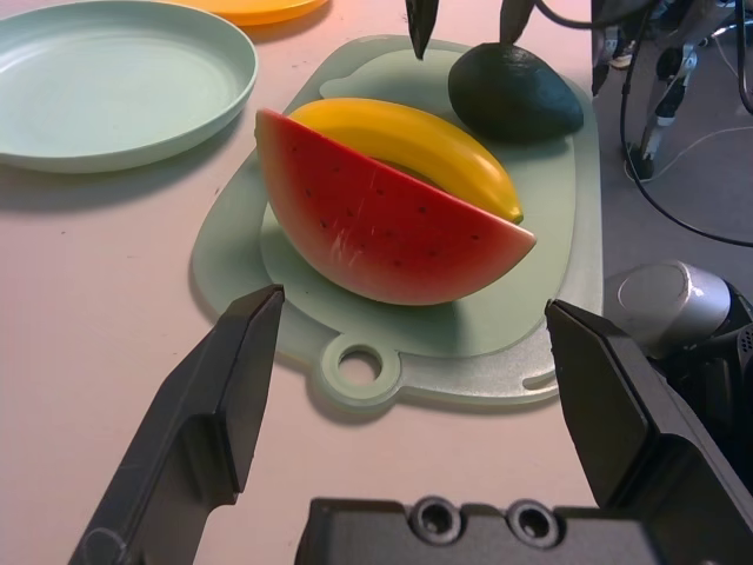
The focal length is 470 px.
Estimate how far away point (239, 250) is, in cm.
22.3
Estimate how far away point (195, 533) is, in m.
0.081
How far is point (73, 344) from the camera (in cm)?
19.1
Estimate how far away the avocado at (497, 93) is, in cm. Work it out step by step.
Real span ≈ 8.1 cm
Endpoints: (448, 93), (573, 93)
Span in the image = 573 - 448 = 125 px
Depth = focal length * real span / span in the image = 470 * 8.1 / 125 = 30.5 cm
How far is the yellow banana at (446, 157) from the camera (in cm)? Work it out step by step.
Real span ≈ 12.1 cm
Endpoints: (323, 100), (513, 188)
Span in the image = sqrt((513 - 323)^2 + (188 - 100)^2) = 209 px
Depth = focal length * real span / span in the image = 470 * 12.1 / 209 = 27.2 cm
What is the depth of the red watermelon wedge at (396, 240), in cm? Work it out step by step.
Real span ≈ 10.3 cm
Endpoints: (265, 179), (489, 284)
Span in the image = sqrt((489 - 265)^2 + (284 - 179)^2) = 247 px
Depth = focal length * real span / span in the image = 470 * 10.3 / 247 = 19.6 cm
